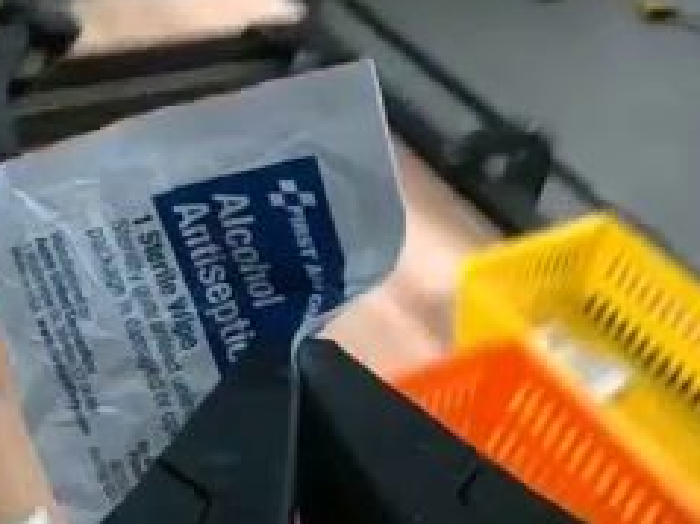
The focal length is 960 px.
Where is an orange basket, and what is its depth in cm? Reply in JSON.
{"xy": [548, 454], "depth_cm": 39.9}
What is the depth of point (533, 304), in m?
0.492
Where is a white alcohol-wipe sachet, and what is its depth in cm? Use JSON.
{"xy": [180, 284], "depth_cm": 11.3}
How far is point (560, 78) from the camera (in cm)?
254.0
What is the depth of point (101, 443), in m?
0.114
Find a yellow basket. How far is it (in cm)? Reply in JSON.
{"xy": [663, 345], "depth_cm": 47.3}
